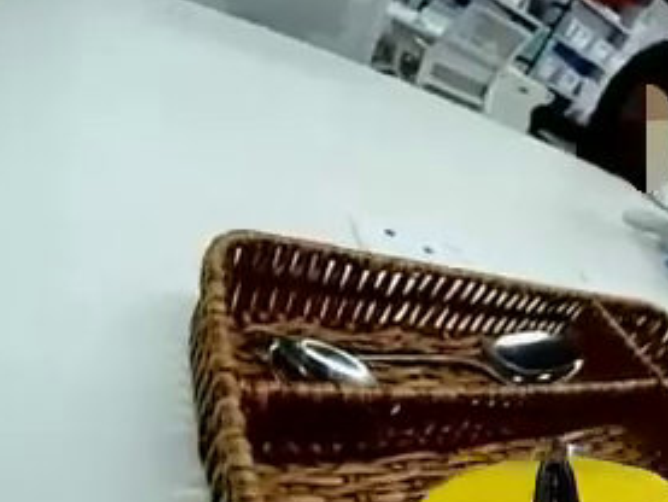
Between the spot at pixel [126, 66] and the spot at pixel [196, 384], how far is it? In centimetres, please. roughly 37 cm
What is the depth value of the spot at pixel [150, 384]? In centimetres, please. 20 cm.
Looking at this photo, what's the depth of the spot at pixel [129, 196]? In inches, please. About 12 in from the camera.
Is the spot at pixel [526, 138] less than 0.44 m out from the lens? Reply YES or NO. NO
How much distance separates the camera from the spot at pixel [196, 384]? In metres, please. It's roughly 0.19 m from the lens.
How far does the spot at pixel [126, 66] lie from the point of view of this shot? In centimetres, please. Estimated at 44 cm.
